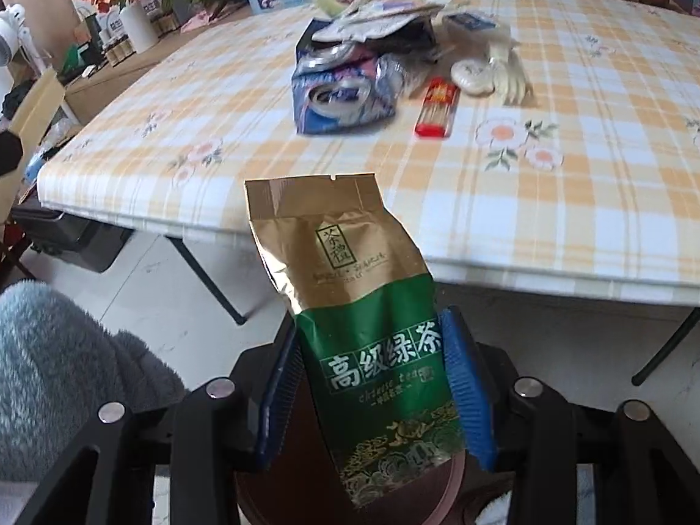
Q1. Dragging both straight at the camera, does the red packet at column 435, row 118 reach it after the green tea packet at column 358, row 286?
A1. yes

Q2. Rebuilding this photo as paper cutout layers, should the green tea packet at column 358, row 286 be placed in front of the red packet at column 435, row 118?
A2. yes

